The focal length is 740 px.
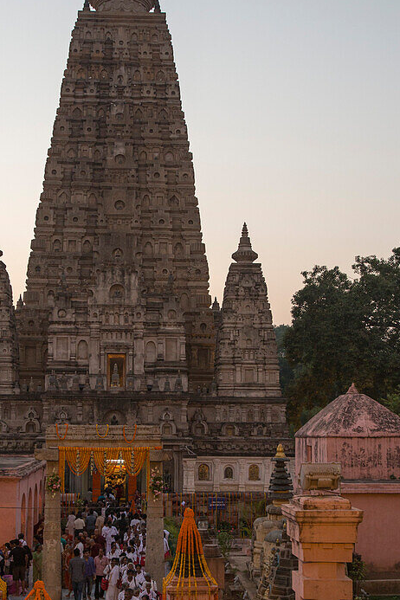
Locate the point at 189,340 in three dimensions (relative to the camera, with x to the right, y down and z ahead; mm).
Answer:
(-699, 2607, 47202)

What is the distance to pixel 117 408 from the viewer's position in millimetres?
41082

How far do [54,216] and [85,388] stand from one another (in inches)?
505

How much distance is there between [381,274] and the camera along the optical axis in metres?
43.4

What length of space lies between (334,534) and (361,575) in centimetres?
821

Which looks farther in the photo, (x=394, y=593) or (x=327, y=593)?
(x=394, y=593)

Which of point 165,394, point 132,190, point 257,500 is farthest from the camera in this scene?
point 132,190

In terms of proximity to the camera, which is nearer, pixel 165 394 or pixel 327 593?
pixel 327 593

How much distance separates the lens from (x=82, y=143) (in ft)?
164

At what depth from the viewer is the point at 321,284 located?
45722 mm

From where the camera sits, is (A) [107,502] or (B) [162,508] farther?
(A) [107,502]

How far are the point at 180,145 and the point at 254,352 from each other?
15.6 metres

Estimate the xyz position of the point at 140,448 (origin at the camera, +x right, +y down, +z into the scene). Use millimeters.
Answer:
(-1627, 4087, 20068)

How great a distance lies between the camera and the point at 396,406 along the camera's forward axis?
2917 cm

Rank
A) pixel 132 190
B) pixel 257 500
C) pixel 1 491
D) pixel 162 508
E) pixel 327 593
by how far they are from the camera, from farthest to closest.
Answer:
pixel 132 190 > pixel 257 500 > pixel 1 491 > pixel 162 508 > pixel 327 593

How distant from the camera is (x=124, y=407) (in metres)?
41.1

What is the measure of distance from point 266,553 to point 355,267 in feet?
99.6

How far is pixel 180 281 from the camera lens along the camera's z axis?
156ft

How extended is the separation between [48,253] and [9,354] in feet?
24.5

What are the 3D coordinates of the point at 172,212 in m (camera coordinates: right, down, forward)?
(-1.83, -5.78, 49.60)

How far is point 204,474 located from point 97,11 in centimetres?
3440

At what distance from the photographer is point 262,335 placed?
4538 centimetres

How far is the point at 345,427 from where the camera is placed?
2171 cm
